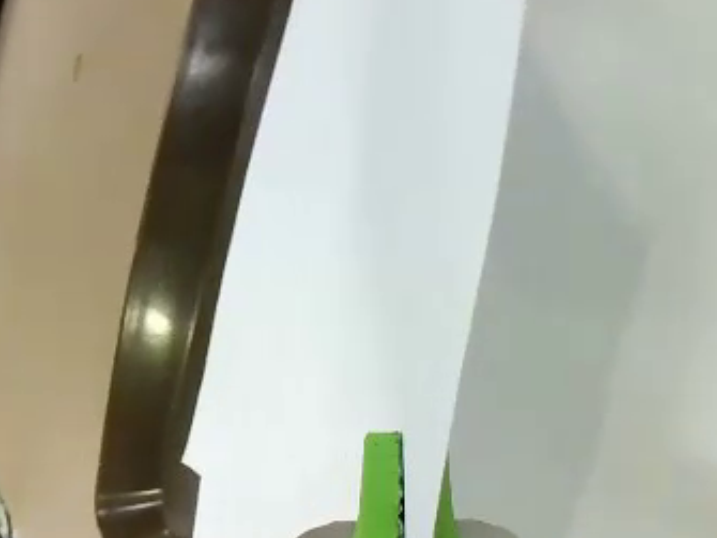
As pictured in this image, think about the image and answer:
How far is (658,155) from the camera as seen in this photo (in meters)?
0.17

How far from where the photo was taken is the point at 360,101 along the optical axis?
245mm

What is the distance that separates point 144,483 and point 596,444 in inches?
9.13

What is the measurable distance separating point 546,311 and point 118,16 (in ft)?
1.07

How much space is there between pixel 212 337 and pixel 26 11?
0.40 m

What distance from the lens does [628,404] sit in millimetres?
172

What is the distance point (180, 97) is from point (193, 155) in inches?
0.93

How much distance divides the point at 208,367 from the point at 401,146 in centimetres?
13.3

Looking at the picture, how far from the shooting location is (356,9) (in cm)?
24.8

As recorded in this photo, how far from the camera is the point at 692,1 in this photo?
0.523 feet

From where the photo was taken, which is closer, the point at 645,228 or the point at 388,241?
the point at 645,228

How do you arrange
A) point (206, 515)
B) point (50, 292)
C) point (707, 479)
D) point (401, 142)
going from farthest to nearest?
point (50, 292), point (206, 515), point (401, 142), point (707, 479)

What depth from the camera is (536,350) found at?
0.19 meters

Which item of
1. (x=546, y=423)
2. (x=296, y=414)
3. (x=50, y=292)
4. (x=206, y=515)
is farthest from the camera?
(x=50, y=292)

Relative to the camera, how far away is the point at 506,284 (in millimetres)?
200

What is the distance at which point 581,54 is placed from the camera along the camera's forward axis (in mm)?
183

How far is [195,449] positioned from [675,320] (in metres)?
0.22

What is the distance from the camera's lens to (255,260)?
28.7 centimetres

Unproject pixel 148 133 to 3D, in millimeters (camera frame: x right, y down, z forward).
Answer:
(-105, -66, 370)

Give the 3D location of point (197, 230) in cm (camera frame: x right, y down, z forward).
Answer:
(-6.6, -1.5, 31.0)

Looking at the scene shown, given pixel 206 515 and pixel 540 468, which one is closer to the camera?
pixel 540 468

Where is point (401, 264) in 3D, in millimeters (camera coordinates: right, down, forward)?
(13, -1, 230)
